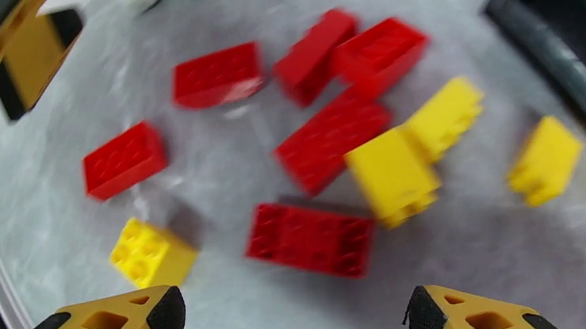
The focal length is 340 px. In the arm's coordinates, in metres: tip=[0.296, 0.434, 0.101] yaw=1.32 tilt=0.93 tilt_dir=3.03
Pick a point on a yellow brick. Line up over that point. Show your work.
Yellow brick: at (153, 259)
Spot straight below the gripper: (327, 296)
Gap right in the image ≈ -0.088 m
Gap up in the image ≈ 0.016 m
Image right, in the arm's axes = (cos(yaw), sin(yaw)) = (cos(1.32), sin(1.32)) = (0.248, 0.969)
Image up, in the arm's axes = (-sin(yaw), cos(yaw)) = (-0.969, 0.248)
Move = gap right × image right + gap up × image up = -0.088 × (0.248, 0.969) + 0.016 × (-0.969, 0.248) = (-0.037, -0.081) m
New position = tip + move = (0.296, 0.434) + (-0.037, -0.081) = (0.259, 0.353) m
Length of the move = √((-0.037)² + (-0.081)²) = 0.089 m
Lined up already (within 0.02 m)? 0.089 ≥ 0.02, so no
